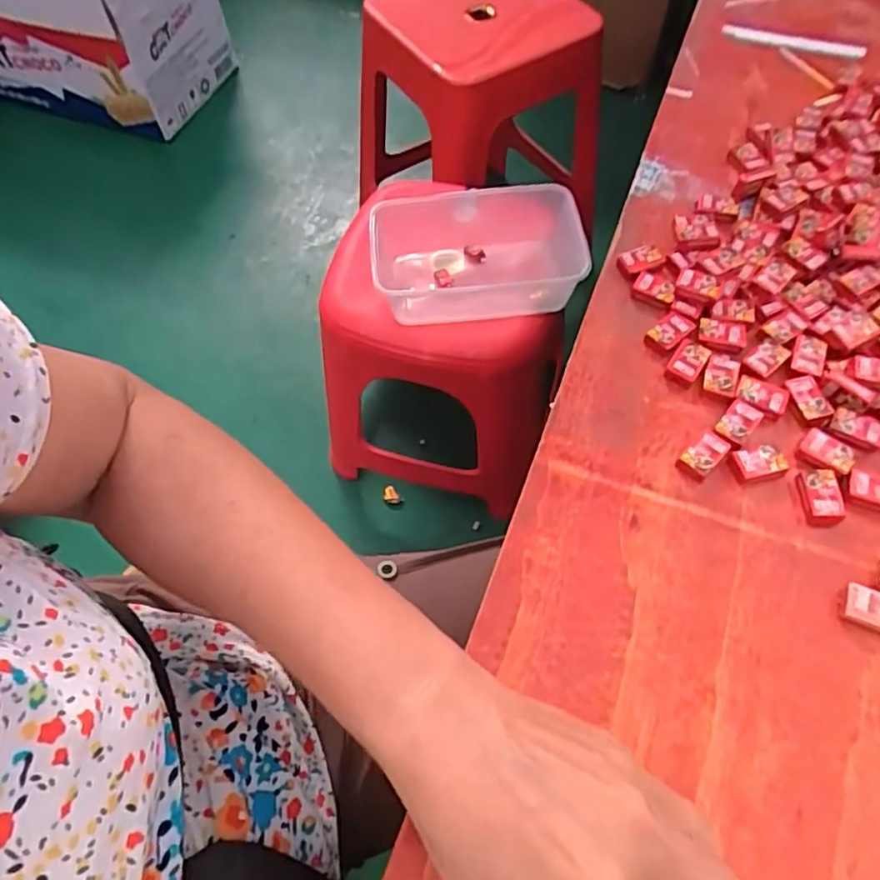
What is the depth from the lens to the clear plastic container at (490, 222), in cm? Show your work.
Opposite edges: (371, 266), (589, 248)
Actual span across the line of sight ≈ 26.7 cm
Span in the image = √((589 - 371)² + (266 - 248)²) = 219 px
Focal length ≈ 650 px
Distance from the camera = focal length × actual span / span in the image = 650 × 26.7 / 219 = 79.2 cm
